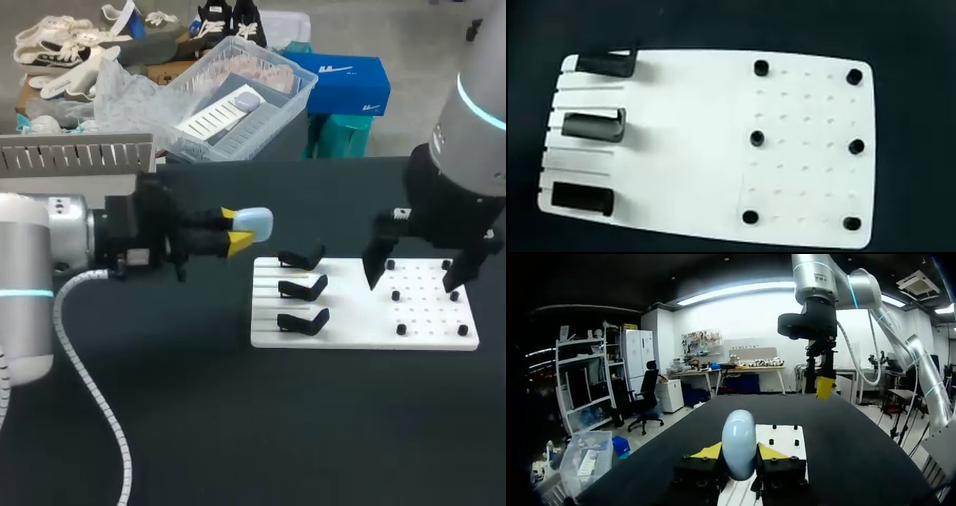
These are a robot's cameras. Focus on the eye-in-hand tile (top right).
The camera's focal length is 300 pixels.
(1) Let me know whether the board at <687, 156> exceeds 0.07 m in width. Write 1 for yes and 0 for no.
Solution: 1
